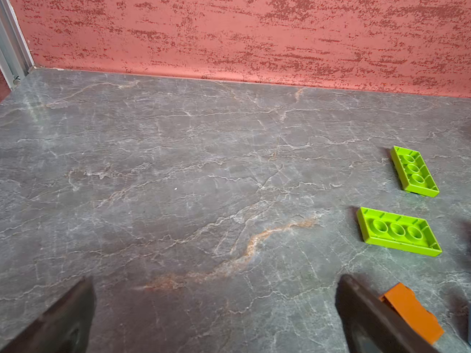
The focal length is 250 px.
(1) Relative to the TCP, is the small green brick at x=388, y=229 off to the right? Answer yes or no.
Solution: yes
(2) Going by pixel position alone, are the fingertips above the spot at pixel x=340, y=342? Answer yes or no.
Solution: Yes.
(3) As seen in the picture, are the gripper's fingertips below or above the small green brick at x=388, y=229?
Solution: The gripper's fingertips appear below the small green brick at x=388, y=229 in the picture.
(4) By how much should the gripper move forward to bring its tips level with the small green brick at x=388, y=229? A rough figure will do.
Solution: It's 0.11 m.
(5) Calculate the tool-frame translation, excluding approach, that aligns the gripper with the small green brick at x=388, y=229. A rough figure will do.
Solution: Move 0.17 m to the right and 0.08 m down.
